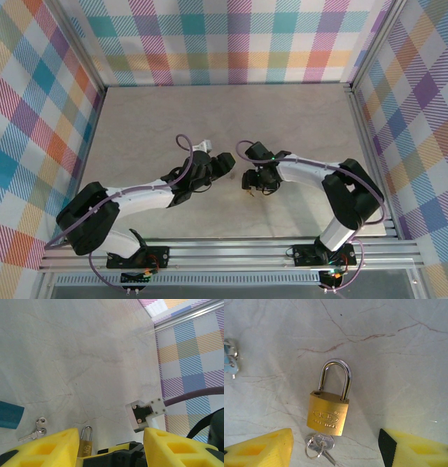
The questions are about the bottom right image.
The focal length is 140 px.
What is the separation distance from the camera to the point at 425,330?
0.223ft

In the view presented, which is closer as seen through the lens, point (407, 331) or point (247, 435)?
point (407, 331)

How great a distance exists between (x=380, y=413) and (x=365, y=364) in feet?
0.11

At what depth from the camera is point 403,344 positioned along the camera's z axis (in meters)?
0.07

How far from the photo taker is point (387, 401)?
3.30 inches

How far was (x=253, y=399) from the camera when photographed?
0.360ft

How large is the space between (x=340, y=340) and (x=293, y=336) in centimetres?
3.0

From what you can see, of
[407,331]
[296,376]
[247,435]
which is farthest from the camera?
[247,435]

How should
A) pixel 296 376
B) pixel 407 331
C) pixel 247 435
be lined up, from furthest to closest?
pixel 247 435 → pixel 296 376 → pixel 407 331

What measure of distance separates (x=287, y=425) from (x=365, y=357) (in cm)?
8.0

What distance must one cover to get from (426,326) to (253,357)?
108 millimetres

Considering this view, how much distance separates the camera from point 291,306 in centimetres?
8.0

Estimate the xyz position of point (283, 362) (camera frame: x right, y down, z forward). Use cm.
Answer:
(-3.4, -1.4, 9.3)

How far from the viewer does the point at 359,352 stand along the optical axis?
79 mm

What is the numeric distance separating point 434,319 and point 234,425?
0.17m

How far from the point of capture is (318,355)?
3.36 inches

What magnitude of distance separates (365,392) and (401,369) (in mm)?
24

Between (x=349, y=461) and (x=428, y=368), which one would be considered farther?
(x=349, y=461)

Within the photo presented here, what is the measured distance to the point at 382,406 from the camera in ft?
0.28

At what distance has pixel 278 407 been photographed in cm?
10.6

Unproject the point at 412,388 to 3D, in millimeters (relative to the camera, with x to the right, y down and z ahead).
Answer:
(45, 3, 78)

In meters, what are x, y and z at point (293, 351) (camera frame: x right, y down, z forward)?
(-0.026, -0.021, 0.089)
